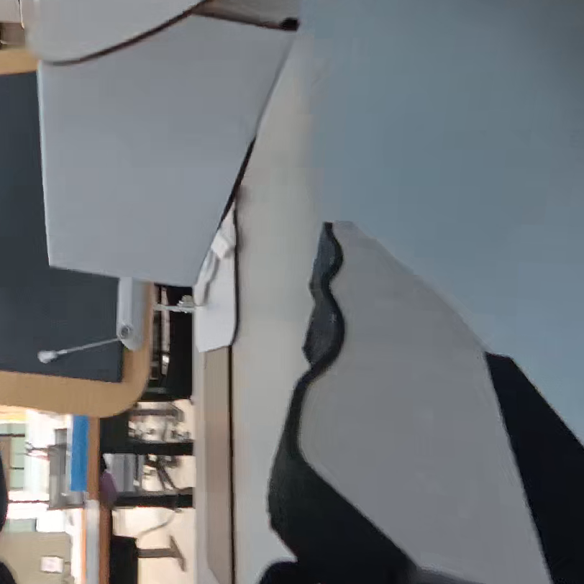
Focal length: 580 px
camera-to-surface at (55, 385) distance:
0.488 m
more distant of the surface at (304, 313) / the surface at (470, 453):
the surface at (304, 313)
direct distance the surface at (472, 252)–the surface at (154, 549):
4.770 m
